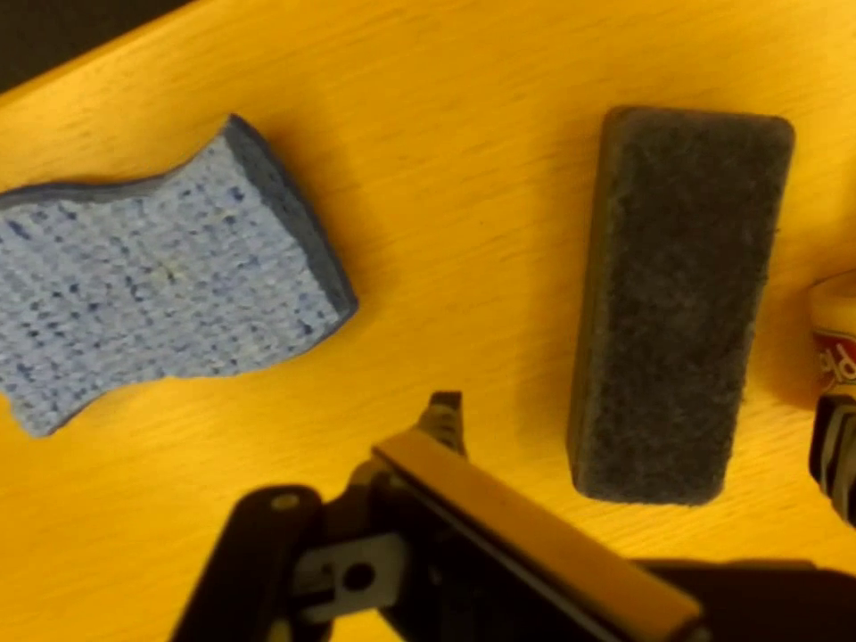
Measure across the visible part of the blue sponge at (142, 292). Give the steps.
Real size: about 6.0 cm
Edges: (105, 183), (171, 376)
Size in the image = sqrt((171 - 105)^2 + (376 - 183)^2) = 204 px
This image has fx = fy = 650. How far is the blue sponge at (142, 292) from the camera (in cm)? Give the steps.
Depth = focal length * real size / size in the image = 650 * 6.0 / 204 = 19.1 cm
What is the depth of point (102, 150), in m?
0.198
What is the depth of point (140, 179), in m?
0.201
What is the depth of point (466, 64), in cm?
19.6
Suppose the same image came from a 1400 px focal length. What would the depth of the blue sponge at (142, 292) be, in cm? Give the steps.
Depth = focal length * real size / size in the image = 1400 * 6.0 / 204 = 41.2 cm
